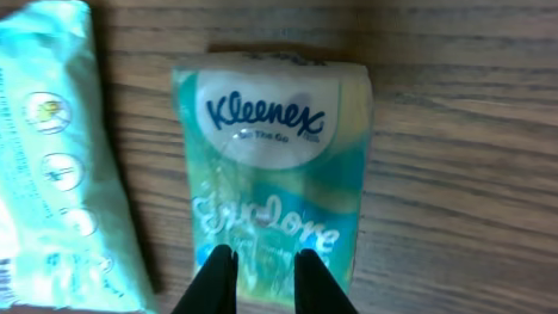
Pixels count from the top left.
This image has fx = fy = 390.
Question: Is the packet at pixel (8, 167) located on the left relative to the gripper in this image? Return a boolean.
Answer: true

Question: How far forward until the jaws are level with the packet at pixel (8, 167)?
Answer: approximately 3 cm

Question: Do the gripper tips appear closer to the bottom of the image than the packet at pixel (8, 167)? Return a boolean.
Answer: true

